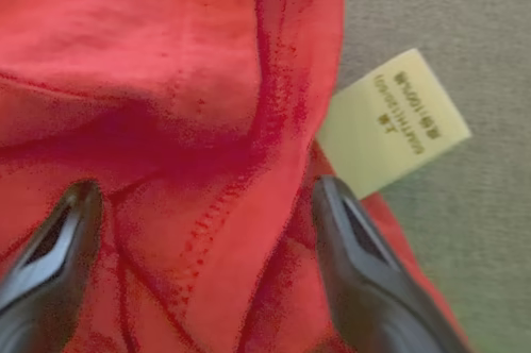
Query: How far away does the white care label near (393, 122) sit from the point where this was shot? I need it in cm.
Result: I'd say 12.3 centimetres.
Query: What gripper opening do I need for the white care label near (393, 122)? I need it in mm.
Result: I'd put it at 30 millimetres.
